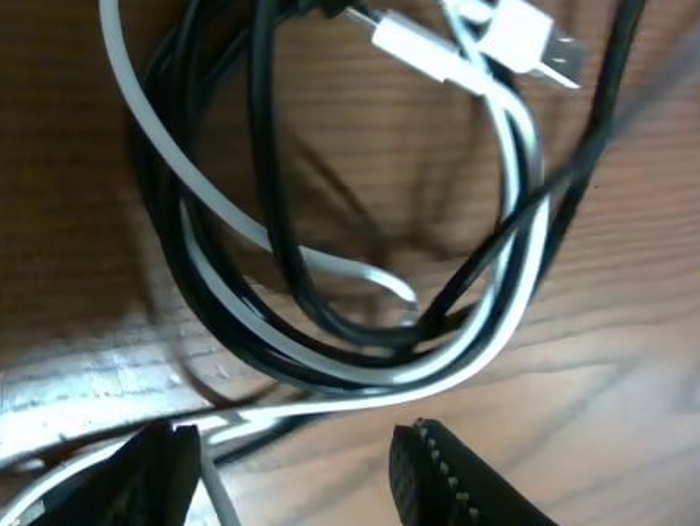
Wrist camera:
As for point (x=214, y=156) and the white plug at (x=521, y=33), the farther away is the white plug at (x=521, y=33).
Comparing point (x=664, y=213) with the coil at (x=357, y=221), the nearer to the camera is the coil at (x=357, y=221).
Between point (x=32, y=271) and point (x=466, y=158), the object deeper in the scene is point (x=466, y=158).
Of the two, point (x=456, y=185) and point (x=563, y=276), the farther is point (x=563, y=276).
